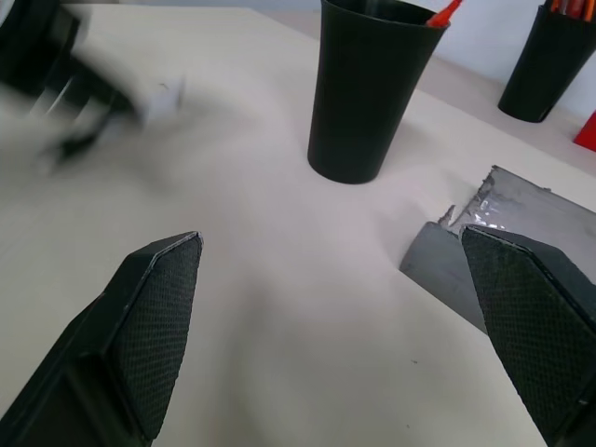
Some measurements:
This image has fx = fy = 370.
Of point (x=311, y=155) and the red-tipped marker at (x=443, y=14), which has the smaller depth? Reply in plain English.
Between point (x=311, y=155) and the red-tipped marker at (x=443, y=14), the lens is nearest to the red-tipped marker at (x=443, y=14).
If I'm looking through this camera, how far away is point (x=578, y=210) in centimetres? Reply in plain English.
In this image, the depth of point (x=578, y=210) is roughly 23.0 centimetres.
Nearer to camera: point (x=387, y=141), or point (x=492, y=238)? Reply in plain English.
Comparing point (x=387, y=141) with point (x=492, y=238), the nearer to the camera is point (x=492, y=238).
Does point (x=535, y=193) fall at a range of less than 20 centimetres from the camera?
No.
